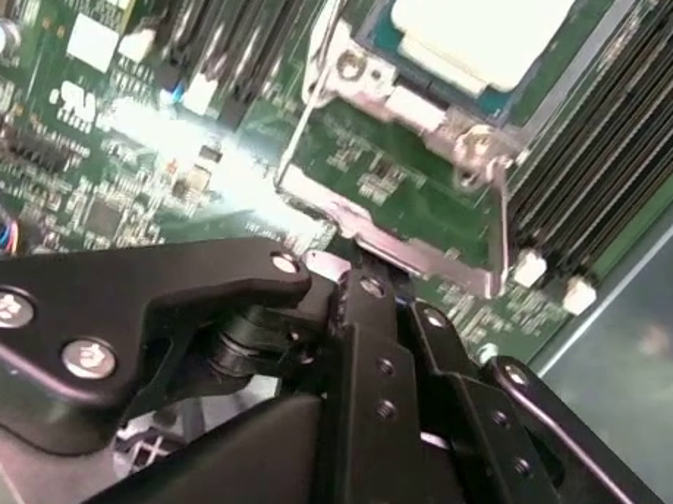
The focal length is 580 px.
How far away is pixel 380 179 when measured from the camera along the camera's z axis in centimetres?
19.6

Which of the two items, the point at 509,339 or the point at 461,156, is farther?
the point at 509,339

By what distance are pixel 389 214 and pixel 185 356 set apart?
0.355 ft

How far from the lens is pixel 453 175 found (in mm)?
195

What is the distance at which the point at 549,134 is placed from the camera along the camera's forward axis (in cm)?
18.6

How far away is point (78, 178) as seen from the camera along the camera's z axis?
0.198 meters

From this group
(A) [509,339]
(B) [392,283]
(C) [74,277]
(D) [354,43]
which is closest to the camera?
(C) [74,277]

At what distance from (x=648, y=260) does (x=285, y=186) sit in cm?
12.5

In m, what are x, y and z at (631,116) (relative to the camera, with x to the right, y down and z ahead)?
(0.092, -0.042, 0.183)

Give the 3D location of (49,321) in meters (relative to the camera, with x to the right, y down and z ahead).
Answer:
(-0.037, 0.009, 0.073)

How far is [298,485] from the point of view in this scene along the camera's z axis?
0.073m

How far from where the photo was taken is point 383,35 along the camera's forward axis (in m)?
0.171

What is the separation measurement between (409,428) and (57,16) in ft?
0.541

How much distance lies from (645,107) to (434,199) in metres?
0.070

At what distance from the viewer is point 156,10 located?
161 millimetres

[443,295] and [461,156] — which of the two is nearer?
[461,156]

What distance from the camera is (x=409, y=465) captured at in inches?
2.99

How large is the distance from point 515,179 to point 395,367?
0.115 m

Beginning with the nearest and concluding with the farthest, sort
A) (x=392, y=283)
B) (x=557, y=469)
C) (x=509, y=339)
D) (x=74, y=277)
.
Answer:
(x=74, y=277), (x=557, y=469), (x=392, y=283), (x=509, y=339)

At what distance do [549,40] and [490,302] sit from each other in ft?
0.300

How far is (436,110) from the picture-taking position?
0.594 feet

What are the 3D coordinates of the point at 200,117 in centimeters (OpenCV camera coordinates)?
(-4.4, -4.3, 18.9)

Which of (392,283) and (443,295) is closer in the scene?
(392,283)
